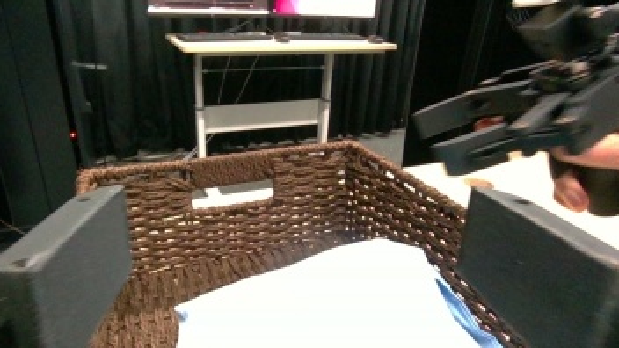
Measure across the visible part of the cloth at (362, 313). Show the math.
Actual size: about 20.8 cm
Opposite edges: (180, 313), (470, 313)
Size in pixels = 470 - 180 = 290 px
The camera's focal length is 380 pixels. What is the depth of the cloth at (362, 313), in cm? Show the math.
Depth = focal length * actual size / size in pixels = 380 * 20.8 / 290 = 27.3 cm
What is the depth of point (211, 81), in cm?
225.4
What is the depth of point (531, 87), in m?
0.27
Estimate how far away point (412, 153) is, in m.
1.69
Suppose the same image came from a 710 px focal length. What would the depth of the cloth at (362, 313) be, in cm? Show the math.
Depth = focal length * actual size / size in pixels = 710 * 20.8 / 290 = 50.9 cm
